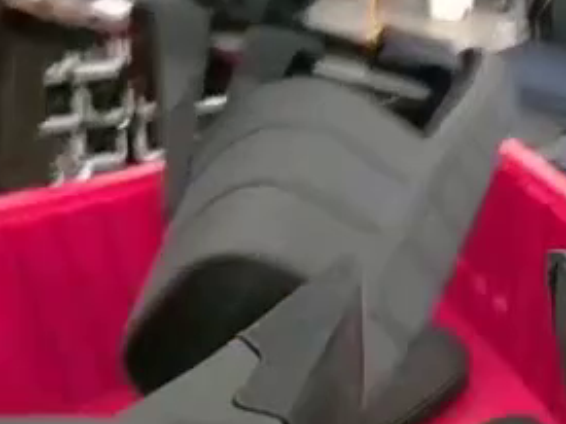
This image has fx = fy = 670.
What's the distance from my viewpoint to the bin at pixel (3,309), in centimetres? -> Approximately 51.3 centimetres
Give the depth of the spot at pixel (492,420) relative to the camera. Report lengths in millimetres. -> Approximately 510 millimetres
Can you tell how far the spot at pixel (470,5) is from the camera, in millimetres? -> Approximately 3949 millimetres
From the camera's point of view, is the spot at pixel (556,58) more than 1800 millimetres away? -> Yes
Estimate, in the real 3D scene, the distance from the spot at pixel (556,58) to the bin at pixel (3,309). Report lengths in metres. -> Approximately 2.229 metres
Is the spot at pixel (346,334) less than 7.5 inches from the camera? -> Yes
